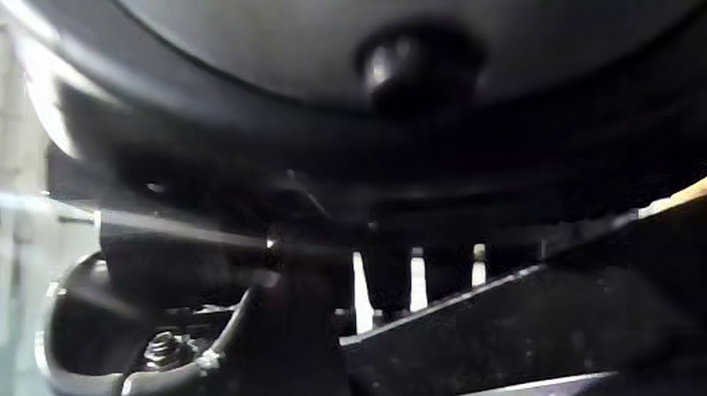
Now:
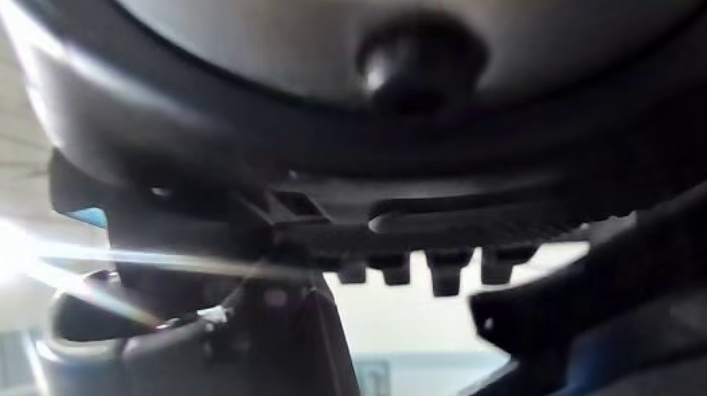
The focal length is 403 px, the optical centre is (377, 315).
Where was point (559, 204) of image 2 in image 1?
on the gripper
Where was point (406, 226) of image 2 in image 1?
on the gripper
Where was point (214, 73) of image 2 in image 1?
on the gripper
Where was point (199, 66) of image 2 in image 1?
on the gripper
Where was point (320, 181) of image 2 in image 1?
on the gripper
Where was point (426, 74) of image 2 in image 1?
on the gripper
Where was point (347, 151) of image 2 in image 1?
on the gripper
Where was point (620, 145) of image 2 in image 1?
on the gripper
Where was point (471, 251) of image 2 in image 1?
on the gripper
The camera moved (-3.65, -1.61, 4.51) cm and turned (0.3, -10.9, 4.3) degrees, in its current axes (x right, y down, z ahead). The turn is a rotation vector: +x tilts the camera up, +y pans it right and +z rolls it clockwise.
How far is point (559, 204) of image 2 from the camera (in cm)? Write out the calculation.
Match in image 1: it moves with the camera, so can't triangulate
Depth ≈ 6.9 cm
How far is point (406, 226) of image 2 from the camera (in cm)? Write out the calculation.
Match in image 1: it moves with the camera, so can't triangulate
Depth ≈ 7.3 cm
